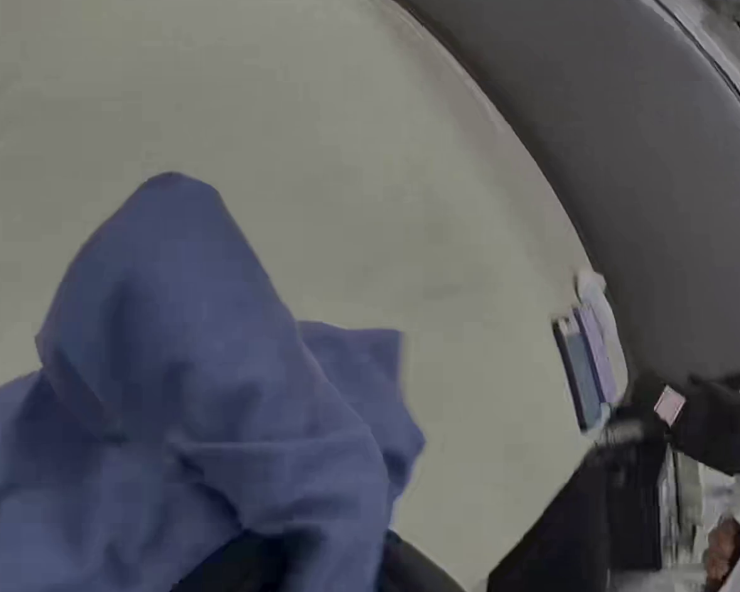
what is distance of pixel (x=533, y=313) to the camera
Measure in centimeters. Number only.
43
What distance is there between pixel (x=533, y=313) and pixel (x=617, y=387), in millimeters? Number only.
259
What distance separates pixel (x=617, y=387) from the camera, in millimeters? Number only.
509
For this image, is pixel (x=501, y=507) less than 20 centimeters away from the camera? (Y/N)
N
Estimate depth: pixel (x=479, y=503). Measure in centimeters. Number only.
27
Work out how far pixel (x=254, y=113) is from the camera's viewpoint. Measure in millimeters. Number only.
309
